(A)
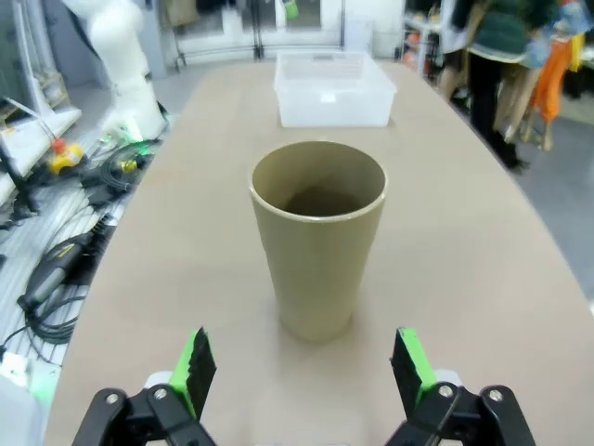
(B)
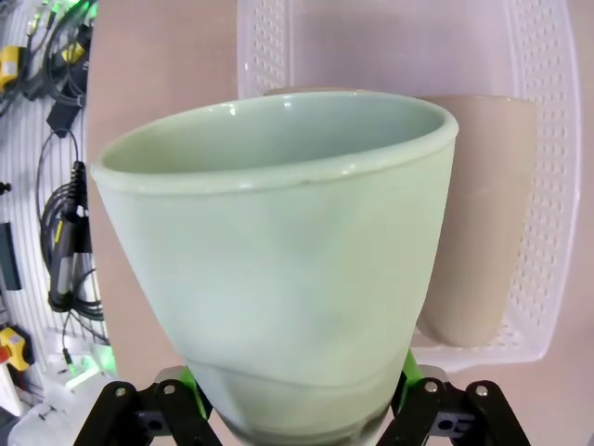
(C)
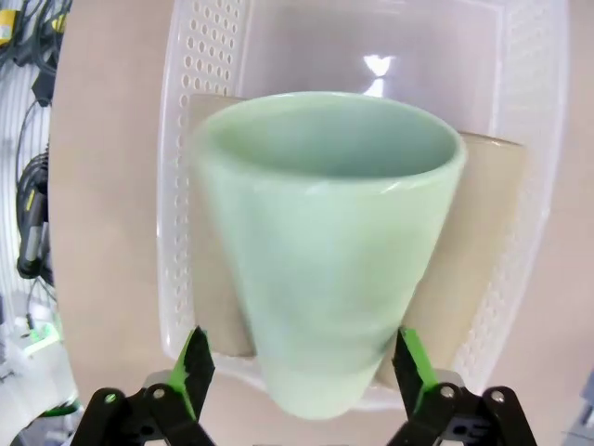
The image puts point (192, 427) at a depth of 7.7 cm.
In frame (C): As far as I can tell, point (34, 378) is 41.1 cm from the camera.
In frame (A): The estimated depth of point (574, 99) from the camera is 331.9 cm.
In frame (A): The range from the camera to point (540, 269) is 33.5 cm.
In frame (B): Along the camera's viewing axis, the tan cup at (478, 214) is 16.8 cm out.
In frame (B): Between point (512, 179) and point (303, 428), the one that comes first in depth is point (303, 428).
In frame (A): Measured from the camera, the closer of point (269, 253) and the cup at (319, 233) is the cup at (319, 233).
